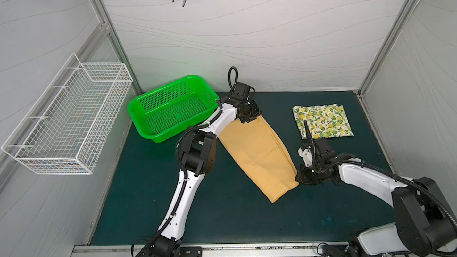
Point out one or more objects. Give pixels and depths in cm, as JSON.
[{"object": "white wire basket", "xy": [83, 105], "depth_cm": 75.6}]
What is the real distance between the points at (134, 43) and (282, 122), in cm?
75.9
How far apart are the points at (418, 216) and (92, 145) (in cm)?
74.9
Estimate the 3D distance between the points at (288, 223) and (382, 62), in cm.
85.0
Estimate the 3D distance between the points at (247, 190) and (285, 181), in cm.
14.9
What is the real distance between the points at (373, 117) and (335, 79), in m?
0.273
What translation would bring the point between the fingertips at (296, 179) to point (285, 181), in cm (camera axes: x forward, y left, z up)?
-1.3, 4.7, -0.5
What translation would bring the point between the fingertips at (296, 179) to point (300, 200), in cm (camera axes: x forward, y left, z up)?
-2.5, -0.9, -7.1
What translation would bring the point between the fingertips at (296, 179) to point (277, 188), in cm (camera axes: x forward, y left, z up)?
-2.6, 8.0, -2.7
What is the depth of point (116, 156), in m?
1.049
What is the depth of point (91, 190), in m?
0.869
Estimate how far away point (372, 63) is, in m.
1.144
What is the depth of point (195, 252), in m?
0.758
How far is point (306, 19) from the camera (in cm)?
96.2
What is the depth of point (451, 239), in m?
0.444
